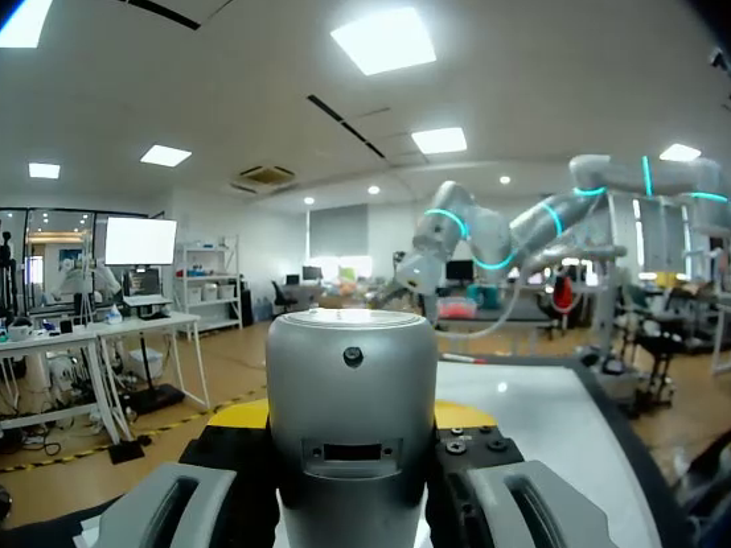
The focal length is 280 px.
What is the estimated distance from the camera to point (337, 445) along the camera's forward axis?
0.07 m

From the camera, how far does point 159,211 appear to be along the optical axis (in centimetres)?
411.1

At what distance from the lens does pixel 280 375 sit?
0.07 m

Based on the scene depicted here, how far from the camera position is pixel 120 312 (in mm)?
1524

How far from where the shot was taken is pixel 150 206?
4228 millimetres

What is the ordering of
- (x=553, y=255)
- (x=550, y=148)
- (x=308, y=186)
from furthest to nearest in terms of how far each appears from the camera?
(x=308, y=186), (x=550, y=148), (x=553, y=255)

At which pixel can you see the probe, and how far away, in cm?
(350,432), 6.6 cm

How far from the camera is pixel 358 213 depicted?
560.9 centimetres

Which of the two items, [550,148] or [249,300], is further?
[249,300]

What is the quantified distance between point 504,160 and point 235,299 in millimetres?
4958

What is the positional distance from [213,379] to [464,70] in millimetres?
3602

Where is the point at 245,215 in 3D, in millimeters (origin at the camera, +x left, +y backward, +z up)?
(2412, -5199, 1186)

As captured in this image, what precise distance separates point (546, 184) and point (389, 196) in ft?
9.83

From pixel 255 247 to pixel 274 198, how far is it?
3.537 ft

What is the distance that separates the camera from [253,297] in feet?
17.42

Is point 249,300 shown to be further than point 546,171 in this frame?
Yes

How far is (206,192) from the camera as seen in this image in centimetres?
445.7

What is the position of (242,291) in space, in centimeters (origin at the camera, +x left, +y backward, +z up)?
(234.4, -498.8, -32.0)
